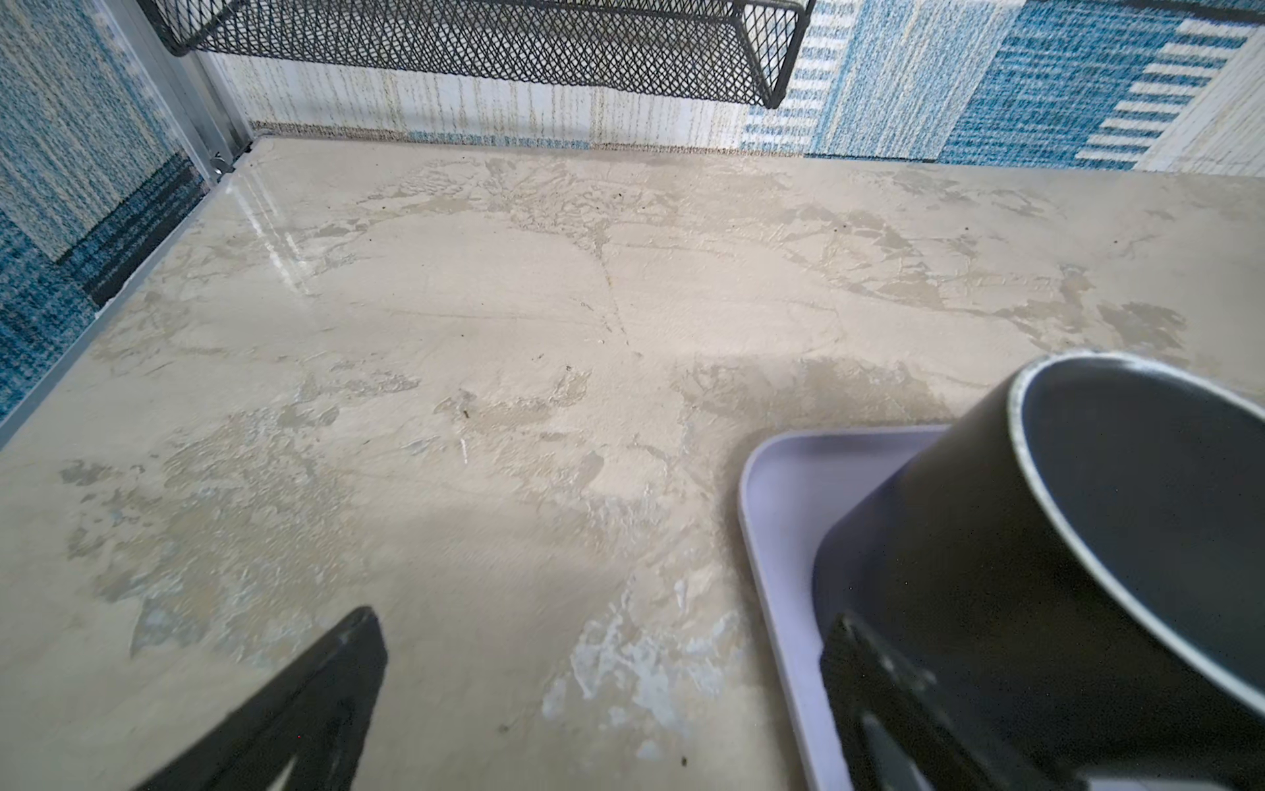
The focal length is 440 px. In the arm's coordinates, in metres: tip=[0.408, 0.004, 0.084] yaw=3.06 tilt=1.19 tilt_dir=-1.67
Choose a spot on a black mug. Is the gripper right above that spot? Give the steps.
Black mug: pixel (992, 548)
Going straight down, the gripper lands at: (591, 695)
Offset right in the image ≈ 0.084 m
Offset up in the image ≈ 0.014 m
Image right, in the arm's axes = (cos(yaw), sin(yaw)) = (cos(3.06), sin(3.06)) = (-0.997, 0.082)
Image up, in the arm's axes = (-sin(yaw), cos(yaw)) = (-0.082, -0.997)
Move = offset right × image right + offset up × image up = 0.084 × (-0.997, 0.082) + 0.014 × (-0.082, -0.997) = (-0.085, -0.007) m
New position = tip + move = (0.408, 0.004) + (-0.085, -0.007) = (0.323, -0.003) m
Length of the move = √((-0.085)² + (-0.007)²) = 0.085 m
Lined up (within 0.02 m)? 0.085 ≥ 0.02, so no
